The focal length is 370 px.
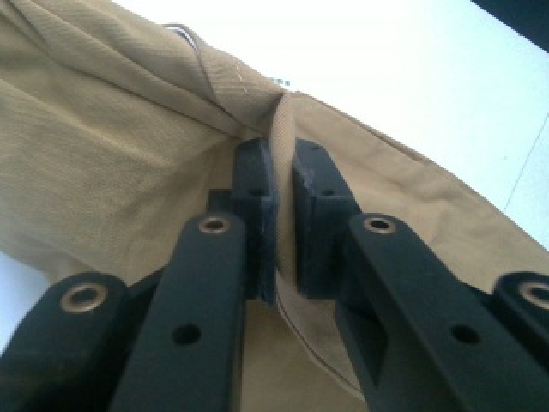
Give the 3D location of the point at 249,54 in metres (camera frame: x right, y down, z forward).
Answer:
(-0.017, -0.102, 0.250)

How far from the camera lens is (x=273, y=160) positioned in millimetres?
109

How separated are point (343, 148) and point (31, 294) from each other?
0.177m

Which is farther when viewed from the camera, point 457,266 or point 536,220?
point 536,220

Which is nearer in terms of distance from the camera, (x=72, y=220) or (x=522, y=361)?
(x=522, y=361)

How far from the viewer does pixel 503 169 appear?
0.266 m

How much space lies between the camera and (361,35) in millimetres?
291

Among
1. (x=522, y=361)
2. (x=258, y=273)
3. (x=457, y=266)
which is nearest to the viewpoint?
(x=522, y=361)

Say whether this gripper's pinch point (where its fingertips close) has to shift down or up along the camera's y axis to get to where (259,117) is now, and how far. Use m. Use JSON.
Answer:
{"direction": "up", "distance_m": 0.026}

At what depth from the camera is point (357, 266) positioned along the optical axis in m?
0.077

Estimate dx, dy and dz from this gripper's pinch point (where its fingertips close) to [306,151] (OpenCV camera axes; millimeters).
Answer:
(12, -12, 5)

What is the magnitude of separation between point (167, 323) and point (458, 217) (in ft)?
0.698

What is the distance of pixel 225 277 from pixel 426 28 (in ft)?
1.081

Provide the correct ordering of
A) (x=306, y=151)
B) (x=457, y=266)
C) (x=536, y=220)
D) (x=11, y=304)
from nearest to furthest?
(x=306, y=151), (x=11, y=304), (x=457, y=266), (x=536, y=220)

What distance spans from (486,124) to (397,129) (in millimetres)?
79

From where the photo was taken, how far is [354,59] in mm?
276

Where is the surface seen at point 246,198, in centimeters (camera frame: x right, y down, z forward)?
(-0.7, -0.2, 8.9)

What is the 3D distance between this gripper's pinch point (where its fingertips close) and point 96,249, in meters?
0.075

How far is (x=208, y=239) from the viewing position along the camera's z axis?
0.248 ft

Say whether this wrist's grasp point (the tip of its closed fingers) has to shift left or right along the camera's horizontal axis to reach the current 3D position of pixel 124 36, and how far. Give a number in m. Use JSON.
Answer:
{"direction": "left", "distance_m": 0.048}

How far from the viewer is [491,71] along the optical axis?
12.45 inches

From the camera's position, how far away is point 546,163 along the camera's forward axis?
281 mm

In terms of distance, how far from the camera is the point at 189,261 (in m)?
0.069

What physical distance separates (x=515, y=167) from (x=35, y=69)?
294mm

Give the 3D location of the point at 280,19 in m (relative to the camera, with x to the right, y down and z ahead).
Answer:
(0.004, -0.137, 0.274)

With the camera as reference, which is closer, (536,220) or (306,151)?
(306,151)

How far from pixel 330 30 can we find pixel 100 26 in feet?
0.668
